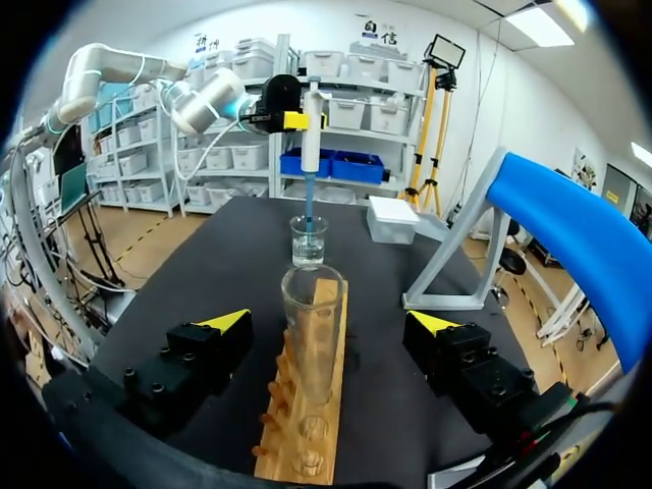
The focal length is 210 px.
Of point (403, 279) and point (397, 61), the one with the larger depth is point (397, 61).
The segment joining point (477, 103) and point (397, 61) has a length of 47.3 in.
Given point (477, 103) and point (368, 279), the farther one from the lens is point (477, 103).
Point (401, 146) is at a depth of 79.0 in.
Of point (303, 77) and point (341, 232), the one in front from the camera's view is point (341, 232).
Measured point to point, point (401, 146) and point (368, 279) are 80.4 in apart.
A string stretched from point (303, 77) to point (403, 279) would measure 64.6 in.
